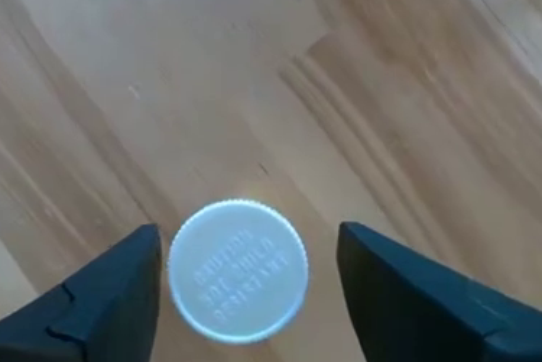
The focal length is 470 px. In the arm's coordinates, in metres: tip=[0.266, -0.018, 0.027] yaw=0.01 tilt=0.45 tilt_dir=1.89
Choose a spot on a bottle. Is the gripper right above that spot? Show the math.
Bottle: pixel (240, 268)
Where the gripper would land: (257, 242)
Offset right in the picture ≈ -0.002 m
Offset up in the picture ≈ -0.002 m
Picture right, in the arm's axes = (cos(yaw), sin(yaw)) = (cos(0.01), sin(0.01)) = (1.000, 0.010)
Picture up, in the arm's axes = (-sin(yaw), cos(yaw)) = (-0.010, 1.000)
Move = offset right × picture right + offset up × picture up = -0.002 × (1.000, 0.010) + (-0.002) × (-0.010, 1.000) = (-0.002, -0.002) m
Goal = tip + move = (0.266, -0.018) + (-0.002, -0.002) = (0.264, -0.020) m
Length of the move = √((-0.002)² + (-0.002)²) = 0.003 m
Lined up (within 0.02 m)? 0.003 < 0.02, so yes
